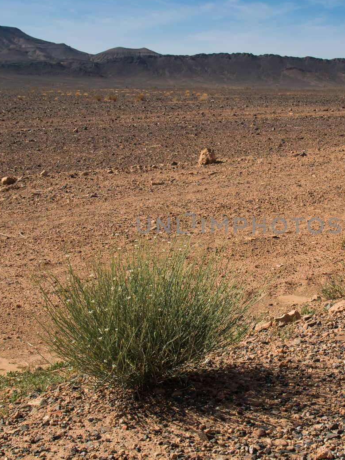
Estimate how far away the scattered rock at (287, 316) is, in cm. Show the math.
Edge pixels: (274, 322), (299, 313)
True size ≈ 23.4 cm
Apparent size = √((299 - 274)² + (322 - 313)²) = 27 px
Focal length ≈ 560 px
Distance = focal length × true size / apparent size = 560 × 23.4 / 27 = 485.3 cm
